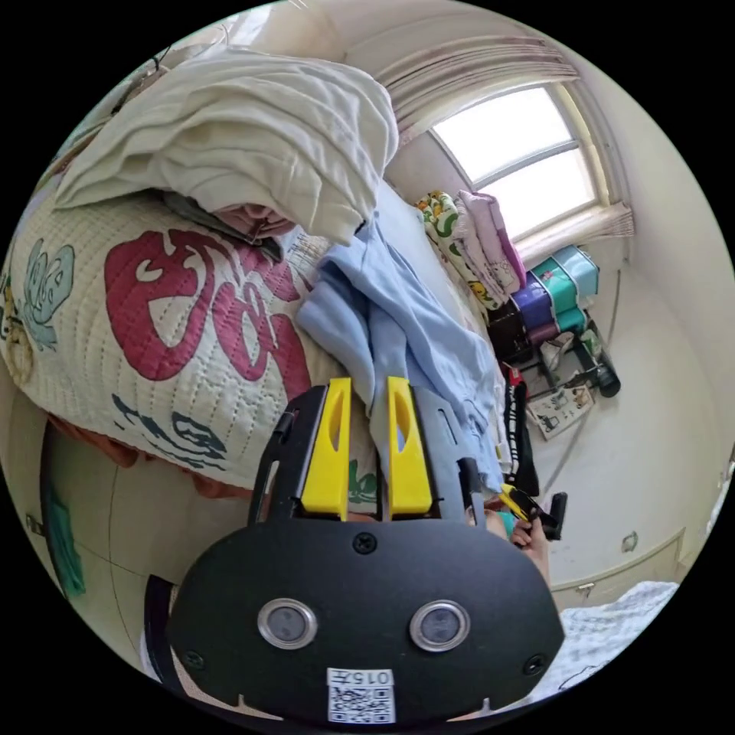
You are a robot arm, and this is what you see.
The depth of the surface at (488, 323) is 1.75 m.
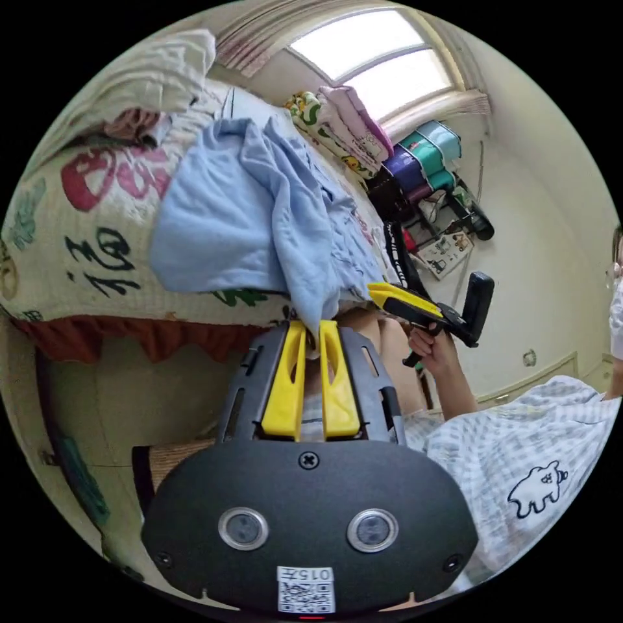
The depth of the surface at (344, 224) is 0.48 m.
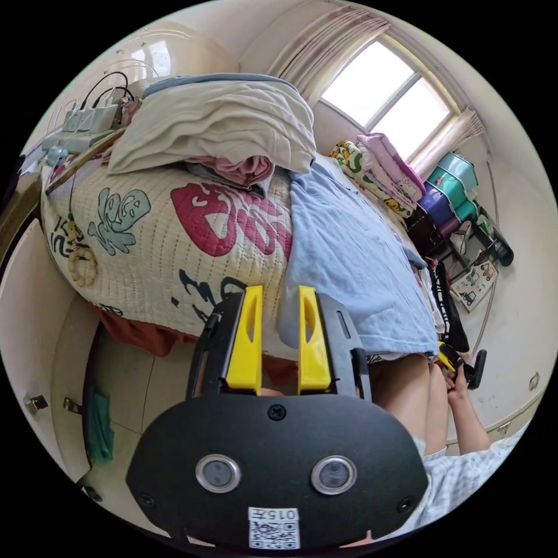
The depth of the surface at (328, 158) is 1.24 m.
